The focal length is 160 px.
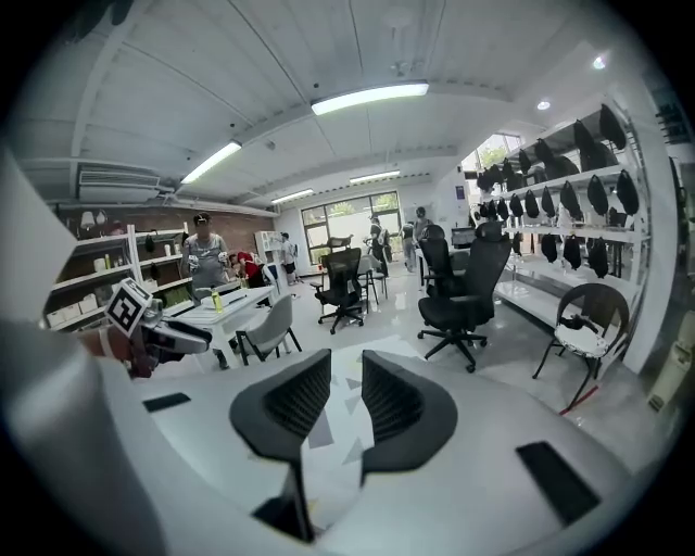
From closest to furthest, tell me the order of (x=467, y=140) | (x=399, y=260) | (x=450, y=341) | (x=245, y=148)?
(x=450, y=341), (x=245, y=148), (x=467, y=140), (x=399, y=260)

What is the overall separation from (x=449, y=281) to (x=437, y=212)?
13.222 feet

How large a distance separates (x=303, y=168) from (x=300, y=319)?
3141 mm

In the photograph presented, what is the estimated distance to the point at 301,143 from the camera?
2.290 m

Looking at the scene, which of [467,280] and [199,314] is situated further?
[467,280]

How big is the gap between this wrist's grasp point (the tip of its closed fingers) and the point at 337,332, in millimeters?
2033

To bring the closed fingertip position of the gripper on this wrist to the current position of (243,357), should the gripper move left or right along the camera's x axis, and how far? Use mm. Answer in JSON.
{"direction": "left", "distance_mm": 787}

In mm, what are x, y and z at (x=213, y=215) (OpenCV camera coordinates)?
(-3385, -1438, 3377)

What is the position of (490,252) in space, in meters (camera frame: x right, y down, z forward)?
(1.141, -0.155, 1.053)

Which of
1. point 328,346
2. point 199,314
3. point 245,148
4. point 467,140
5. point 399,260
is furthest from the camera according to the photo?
point 399,260

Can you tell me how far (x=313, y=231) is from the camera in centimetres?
507.9

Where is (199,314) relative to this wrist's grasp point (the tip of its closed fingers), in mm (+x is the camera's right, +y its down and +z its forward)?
(-1117, 271, 877)

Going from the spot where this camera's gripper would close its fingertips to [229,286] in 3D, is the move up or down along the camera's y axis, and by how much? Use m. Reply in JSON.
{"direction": "down", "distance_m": 0.067}

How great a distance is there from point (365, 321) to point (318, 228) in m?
3.694

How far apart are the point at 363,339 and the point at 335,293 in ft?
2.057

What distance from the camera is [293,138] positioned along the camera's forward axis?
209.5cm

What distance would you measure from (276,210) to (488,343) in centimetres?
607.0

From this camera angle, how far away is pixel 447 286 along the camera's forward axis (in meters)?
1.458

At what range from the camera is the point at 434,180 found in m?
4.238

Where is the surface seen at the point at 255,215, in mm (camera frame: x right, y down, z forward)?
(-2994, -1866, 4859)

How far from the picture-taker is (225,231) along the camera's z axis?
3.716 meters

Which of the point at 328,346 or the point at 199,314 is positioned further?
the point at 328,346

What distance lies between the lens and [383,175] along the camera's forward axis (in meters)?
3.368

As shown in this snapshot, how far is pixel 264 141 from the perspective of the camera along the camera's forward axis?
1.967m

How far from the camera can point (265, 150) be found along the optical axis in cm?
220.3

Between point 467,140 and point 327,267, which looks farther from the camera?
point 467,140

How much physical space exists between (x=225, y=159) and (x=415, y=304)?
12.801 ft
